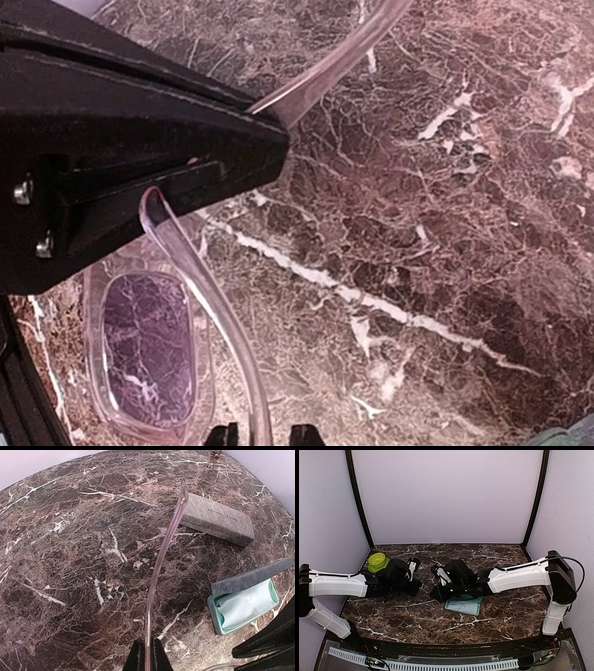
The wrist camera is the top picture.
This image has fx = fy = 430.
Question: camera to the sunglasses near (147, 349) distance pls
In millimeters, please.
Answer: 243 millimeters

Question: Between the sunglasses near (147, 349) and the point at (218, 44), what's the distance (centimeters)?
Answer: 22.7 centimeters

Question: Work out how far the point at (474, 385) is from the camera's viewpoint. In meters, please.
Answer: 0.171 meters

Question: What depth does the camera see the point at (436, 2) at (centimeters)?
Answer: 24.1 centimeters

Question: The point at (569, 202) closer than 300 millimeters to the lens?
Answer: yes

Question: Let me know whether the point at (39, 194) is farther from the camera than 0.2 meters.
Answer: no

